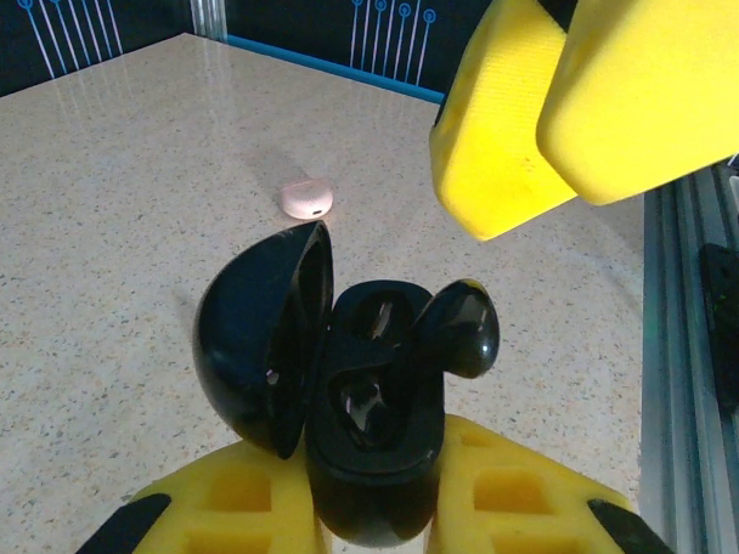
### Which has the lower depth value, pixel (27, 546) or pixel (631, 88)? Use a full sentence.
When pixel (27, 546) and pixel (631, 88) are compared by distance to the camera, the closer is pixel (631, 88).

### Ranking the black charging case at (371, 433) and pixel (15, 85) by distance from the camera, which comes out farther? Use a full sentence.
Of the black charging case at (371, 433) and pixel (15, 85), the one sitting further away is pixel (15, 85).

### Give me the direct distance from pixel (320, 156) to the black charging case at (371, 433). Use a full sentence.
The distance from pixel (320, 156) to the black charging case at (371, 433) is 47.1 cm.

